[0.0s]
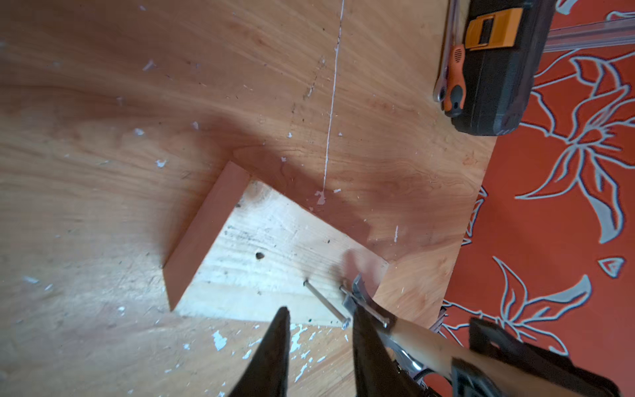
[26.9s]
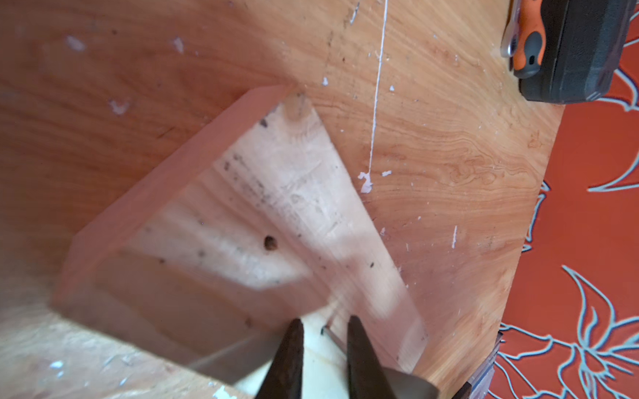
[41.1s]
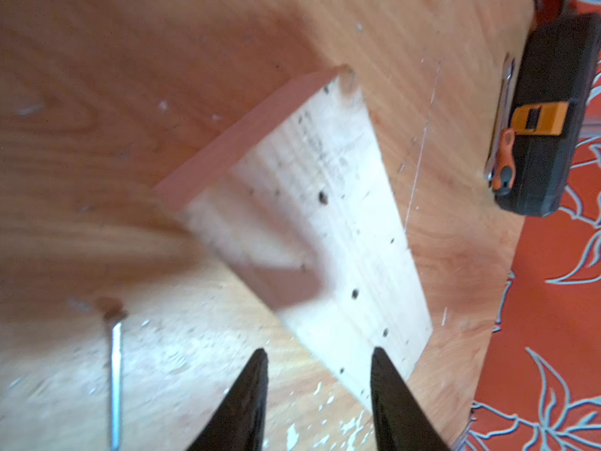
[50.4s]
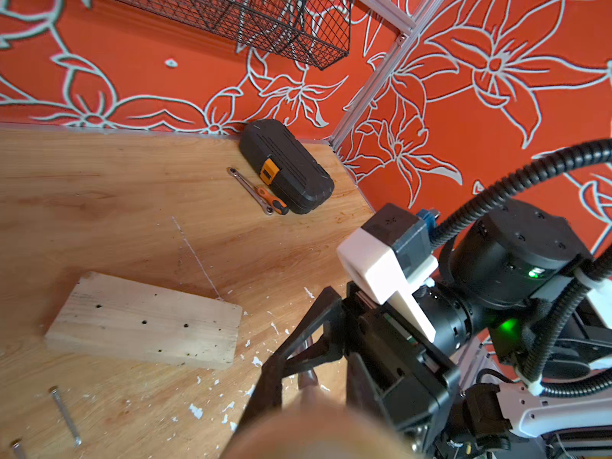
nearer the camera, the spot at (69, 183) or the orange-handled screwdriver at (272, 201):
The spot at (69, 183).
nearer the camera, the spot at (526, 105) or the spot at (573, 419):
The spot at (573, 419).
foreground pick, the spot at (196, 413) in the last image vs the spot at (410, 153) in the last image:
The spot at (196, 413) in the last image.
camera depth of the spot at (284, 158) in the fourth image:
63 cm.
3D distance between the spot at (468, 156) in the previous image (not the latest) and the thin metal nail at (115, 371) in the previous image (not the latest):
35 cm.
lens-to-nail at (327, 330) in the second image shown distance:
11 cm.
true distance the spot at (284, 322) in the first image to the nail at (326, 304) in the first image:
12 cm.
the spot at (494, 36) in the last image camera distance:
58 cm.
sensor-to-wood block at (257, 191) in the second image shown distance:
7 cm.
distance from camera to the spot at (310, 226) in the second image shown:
9 cm.
